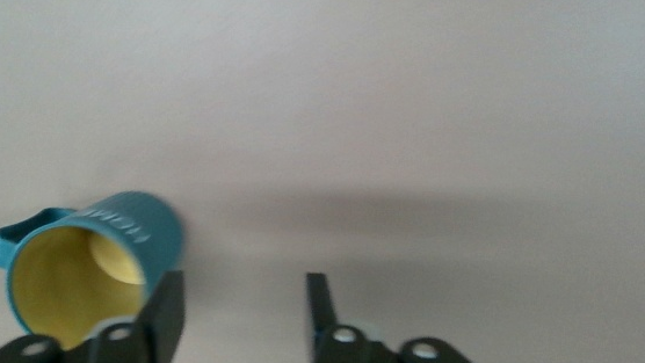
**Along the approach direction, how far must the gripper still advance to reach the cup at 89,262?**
About 0.163 m.

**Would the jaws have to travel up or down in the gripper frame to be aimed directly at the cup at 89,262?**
Shift down.

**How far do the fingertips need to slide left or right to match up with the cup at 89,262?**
Around 0.126 m left.

